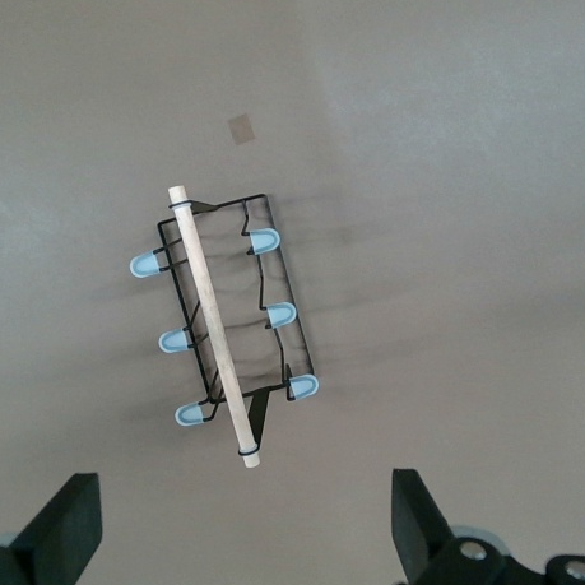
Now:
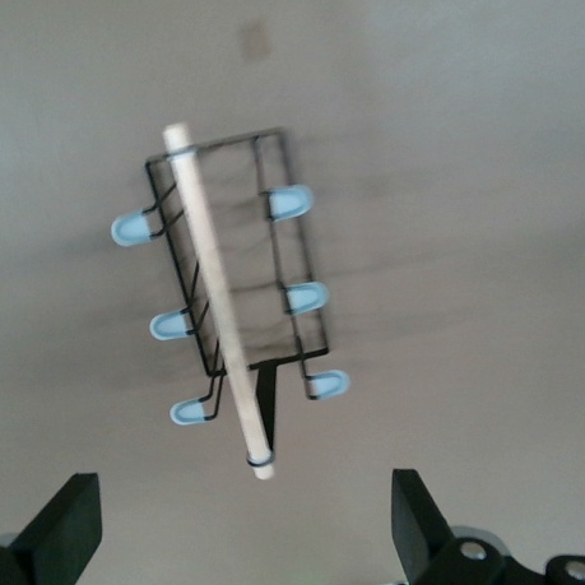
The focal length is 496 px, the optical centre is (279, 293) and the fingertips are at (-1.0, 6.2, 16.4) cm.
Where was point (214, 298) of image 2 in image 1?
[207, 313]
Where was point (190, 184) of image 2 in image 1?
[187, 225]
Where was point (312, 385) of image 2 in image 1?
[291, 388]
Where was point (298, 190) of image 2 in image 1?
[272, 230]
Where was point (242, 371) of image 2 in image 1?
[231, 373]
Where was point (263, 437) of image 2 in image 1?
[249, 430]
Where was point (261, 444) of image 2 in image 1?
[249, 435]
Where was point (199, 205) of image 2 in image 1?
[195, 242]
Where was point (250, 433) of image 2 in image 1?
[239, 426]
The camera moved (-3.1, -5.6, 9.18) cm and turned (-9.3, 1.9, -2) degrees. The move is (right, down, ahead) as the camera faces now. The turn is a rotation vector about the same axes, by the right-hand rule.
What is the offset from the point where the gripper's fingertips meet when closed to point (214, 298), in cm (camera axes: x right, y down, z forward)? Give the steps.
In image 1: (207, 313)
Lens distortion: small
Without the rotation = (207, 313) rotated by (9.3, -1.9, 2) degrees = (190, 229)
Parallax in y = 229 - 298 = -69 px
Pixels from centre = 229 - 293 = -64 px
Depth = (focal length · move down - pixels from centre · move ahead) / parallax = (496 · (-5.6) - (-64) · 9.18) / (-69) = (-2777.6 - (-587.52)) / (-69) = -2190.08 / (-69) = 31.7 cm
Right of the camera = (x - centre x) · depth / focal length = (214 - 279) · 31.7 / 496 = -4.2 cm
Down from the camera = (y - centre y) · depth / focal length = (298 - 293) · 31.7 / 496 = 0.3 cm
Offset = (right, down, depth) - fingertips = (-4.2, 0.3, 31.7) - (-1.0, 6.2, 16.4) = (-3.2, -5.9, 15.3) cm
Between the fingers? no
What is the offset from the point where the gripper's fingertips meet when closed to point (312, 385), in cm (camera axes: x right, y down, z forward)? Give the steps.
In image 1: (291, 388)
Lens distortion: small
Without the rotation = (291, 388) rotated by (9.3, -1.9, 2) degrees = (273, 306)
Parallax in y = 306 - 385 = -79 px
Pixels from centre = 306 - 293 = 13 px
Depth = (focal length · move down - pixels from centre · move ahead) / parallax = (496 · (-5.6) - 13 · 9.18) / (-79) = (-2777.6 - 119.34) / (-79) = -2896.94 / (-79) = 36.7 cm
Right of the camera = (x - centre x) · depth / focal length = (312 - 279) · 36.7 / 496 = 2.4 cm
Down from the camera = (y - centre y) · depth / focal length = (385 - 293) · 36.7 / 496 = 6.8 cm
Offset = (right, down, depth) - fingertips = (2.4, 6.8, 36.7) - (-1.0, 6.2, 16.4) = (3.4, 0.6, 20.3) cm
Between the fingers? no
